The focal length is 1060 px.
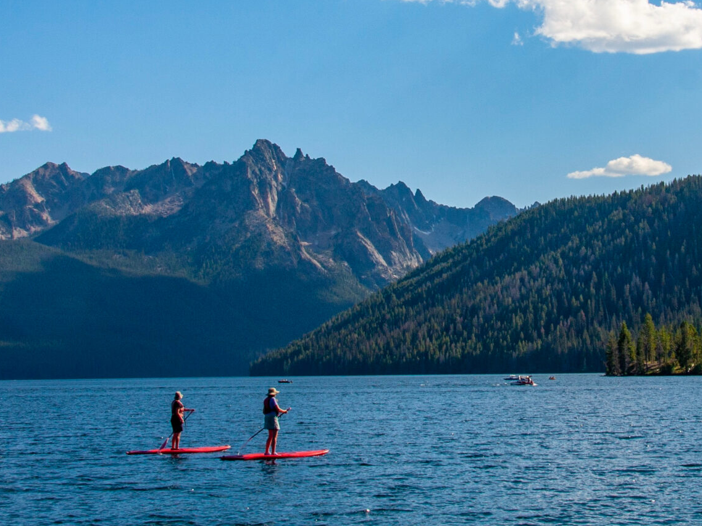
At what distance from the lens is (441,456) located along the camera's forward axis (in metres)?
71.1

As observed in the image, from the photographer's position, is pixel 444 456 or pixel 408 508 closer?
pixel 408 508

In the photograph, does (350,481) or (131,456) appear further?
(131,456)

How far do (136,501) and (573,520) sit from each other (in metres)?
22.8

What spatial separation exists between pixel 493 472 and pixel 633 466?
8204 mm

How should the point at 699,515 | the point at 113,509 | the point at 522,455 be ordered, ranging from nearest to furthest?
the point at 699,515 < the point at 113,509 < the point at 522,455

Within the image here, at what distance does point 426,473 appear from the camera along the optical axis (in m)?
61.3

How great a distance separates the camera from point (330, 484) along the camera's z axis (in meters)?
57.8

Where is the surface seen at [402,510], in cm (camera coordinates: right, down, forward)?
(238, 1116, 4804)

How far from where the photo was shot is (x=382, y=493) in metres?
53.6

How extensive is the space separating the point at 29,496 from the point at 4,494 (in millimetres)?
2274

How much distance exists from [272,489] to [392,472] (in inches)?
339

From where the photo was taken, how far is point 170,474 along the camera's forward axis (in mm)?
66300

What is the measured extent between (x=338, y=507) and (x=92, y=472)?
25383 mm

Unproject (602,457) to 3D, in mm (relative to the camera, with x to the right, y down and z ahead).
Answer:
(15746, 12315, 64936)

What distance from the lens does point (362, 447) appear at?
8093 centimetres

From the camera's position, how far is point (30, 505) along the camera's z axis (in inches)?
2166

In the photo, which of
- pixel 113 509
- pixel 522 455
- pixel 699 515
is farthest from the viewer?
pixel 522 455

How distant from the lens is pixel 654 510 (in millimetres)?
44125

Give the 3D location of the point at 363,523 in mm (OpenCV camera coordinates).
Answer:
(610, 10924, 44867)

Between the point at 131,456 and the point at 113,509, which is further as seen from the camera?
the point at 131,456

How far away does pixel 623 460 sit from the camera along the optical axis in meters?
62.8

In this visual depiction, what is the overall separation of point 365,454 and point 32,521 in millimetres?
29696
